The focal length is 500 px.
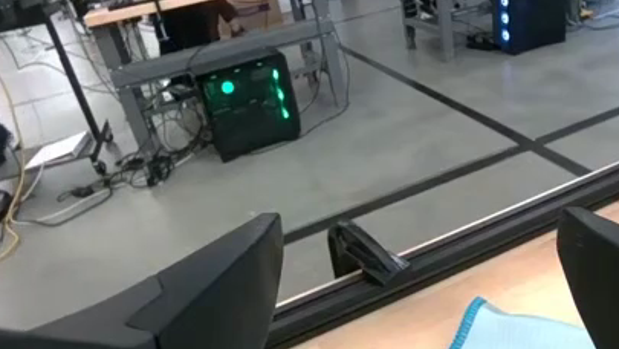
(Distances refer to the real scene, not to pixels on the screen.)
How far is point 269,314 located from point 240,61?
2605 millimetres

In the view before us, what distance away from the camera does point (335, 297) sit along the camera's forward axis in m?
0.342

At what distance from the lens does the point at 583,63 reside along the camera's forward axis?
2832mm

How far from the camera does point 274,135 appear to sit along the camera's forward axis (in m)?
2.770

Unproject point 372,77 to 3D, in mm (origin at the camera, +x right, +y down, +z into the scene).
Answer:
(446, -682, 3422)

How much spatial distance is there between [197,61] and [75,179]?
989 millimetres

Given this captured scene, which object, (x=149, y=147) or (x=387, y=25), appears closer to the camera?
(x=149, y=147)

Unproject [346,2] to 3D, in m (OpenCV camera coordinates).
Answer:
(0.428, -1.974, 5.570)

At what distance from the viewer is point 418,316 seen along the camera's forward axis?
0.329 m

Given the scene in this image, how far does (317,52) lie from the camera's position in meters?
3.282

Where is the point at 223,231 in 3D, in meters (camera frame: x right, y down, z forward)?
(-0.340, 0.231, 2.098)

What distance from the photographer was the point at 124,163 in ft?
9.432

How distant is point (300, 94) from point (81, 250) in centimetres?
170.3

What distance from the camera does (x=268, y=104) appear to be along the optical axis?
2702 mm

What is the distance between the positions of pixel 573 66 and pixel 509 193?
1.475 m

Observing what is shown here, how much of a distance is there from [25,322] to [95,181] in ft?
3.485

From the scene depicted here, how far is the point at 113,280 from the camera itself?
1.967 m

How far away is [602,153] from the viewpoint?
6.382 ft

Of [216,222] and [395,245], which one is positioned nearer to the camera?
[395,245]

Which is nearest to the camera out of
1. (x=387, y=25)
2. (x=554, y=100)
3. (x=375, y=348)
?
(x=375, y=348)

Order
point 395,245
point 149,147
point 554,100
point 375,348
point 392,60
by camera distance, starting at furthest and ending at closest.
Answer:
point 392,60
point 149,147
point 554,100
point 395,245
point 375,348

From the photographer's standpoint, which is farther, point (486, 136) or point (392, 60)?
point (392, 60)

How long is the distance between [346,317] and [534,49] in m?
3.392
